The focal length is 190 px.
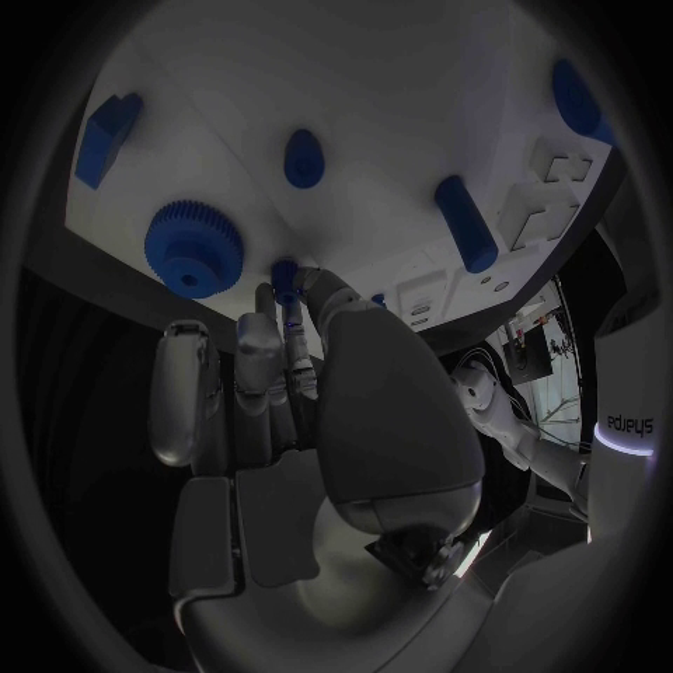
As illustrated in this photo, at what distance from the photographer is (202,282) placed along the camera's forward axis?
9.6 cm

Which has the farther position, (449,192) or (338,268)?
(338,268)

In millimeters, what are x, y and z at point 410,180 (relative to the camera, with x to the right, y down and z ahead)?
(36, -58, 71)

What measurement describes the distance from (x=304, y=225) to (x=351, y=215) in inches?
0.94

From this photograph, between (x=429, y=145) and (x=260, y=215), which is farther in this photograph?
(x=260, y=215)

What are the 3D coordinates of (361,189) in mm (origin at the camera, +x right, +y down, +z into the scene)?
(13, -53, 75)

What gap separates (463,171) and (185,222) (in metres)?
0.14

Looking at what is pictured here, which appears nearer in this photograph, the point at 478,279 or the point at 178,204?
the point at 178,204

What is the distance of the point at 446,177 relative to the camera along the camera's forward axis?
2.71 inches

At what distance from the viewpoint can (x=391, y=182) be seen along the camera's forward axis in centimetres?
7.3

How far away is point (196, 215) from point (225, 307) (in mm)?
98

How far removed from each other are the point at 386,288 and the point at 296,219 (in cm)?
11.9

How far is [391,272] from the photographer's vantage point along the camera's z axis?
16.0 centimetres

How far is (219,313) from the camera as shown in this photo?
169 mm

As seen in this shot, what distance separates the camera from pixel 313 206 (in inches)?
3.17

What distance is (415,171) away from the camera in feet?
0.22

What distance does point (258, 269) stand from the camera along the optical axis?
12.9cm

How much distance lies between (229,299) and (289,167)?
0.13 metres

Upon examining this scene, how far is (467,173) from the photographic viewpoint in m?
0.07

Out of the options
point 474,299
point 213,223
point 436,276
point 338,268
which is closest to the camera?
point 213,223

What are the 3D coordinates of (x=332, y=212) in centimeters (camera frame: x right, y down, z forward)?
(0.0, -4.9, 8.5)

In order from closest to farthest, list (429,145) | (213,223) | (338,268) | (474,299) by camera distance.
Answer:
(429,145) < (213,223) < (338,268) < (474,299)

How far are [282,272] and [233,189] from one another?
2.13 inches
